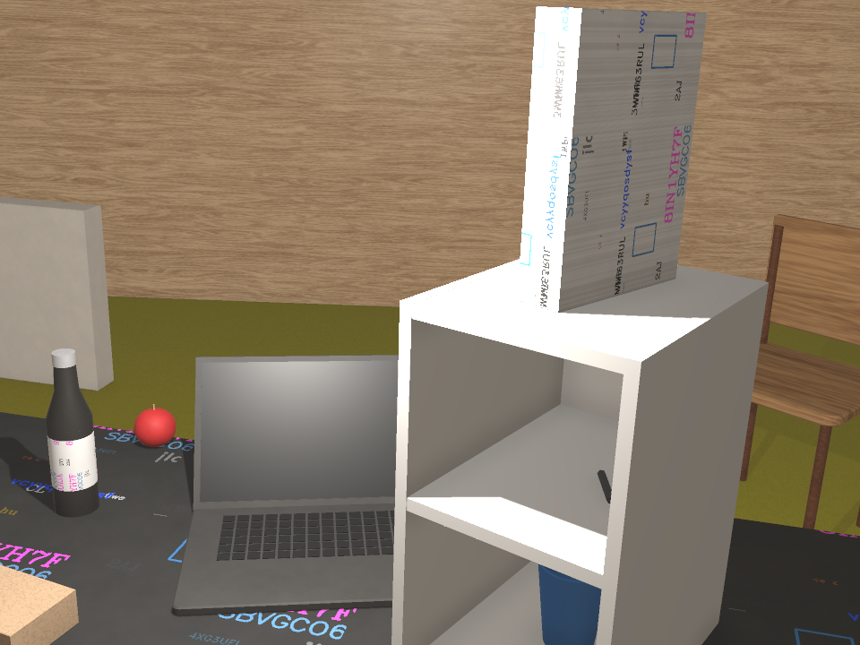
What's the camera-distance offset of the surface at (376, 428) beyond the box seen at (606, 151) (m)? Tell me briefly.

Just about 0.51 metres.

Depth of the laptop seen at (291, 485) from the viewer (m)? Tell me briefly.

Somewhere near 1.36 metres.

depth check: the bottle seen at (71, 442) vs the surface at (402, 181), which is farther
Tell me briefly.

That's the surface at (402, 181).

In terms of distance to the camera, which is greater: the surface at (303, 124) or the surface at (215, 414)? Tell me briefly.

The surface at (303, 124) is further.

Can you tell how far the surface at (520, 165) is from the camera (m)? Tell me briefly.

I'd estimate 4.47 metres.

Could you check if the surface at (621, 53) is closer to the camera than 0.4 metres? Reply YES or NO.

NO.

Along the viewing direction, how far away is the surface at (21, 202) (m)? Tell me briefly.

It's about 3.45 metres away.

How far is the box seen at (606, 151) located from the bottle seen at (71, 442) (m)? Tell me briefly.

Looks like 0.83 metres.

